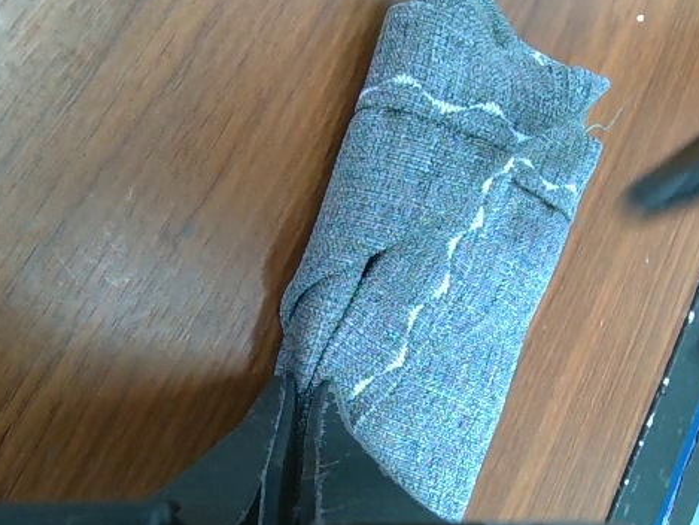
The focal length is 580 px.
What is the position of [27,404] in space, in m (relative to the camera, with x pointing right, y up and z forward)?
(-0.064, -0.028, 0.111)

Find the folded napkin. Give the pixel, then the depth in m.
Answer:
(446, 278), 0.154 m

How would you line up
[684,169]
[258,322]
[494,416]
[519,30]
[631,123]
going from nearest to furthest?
[684,169] < [258,322] < [494,416] < [519,30] < [631,123]

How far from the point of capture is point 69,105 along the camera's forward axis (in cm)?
11.1

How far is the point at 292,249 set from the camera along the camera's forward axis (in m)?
0.15

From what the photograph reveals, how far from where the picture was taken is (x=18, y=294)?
10.9 centimetres

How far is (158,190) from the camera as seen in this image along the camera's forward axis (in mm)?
125

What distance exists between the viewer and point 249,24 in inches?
5.30

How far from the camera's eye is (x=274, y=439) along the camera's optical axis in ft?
0.33

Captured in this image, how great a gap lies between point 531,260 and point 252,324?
0.277 ft

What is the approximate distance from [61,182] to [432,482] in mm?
117

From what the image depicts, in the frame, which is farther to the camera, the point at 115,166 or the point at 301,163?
the point at 301,163

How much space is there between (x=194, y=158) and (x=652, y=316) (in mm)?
264

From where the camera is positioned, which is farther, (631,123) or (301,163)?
(631,123)

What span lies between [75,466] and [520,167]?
0.14m

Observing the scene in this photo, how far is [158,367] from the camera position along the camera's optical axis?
0.13 m

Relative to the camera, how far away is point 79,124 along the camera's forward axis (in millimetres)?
113

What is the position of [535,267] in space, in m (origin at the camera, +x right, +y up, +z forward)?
(0.055, -0.002, 0.174)
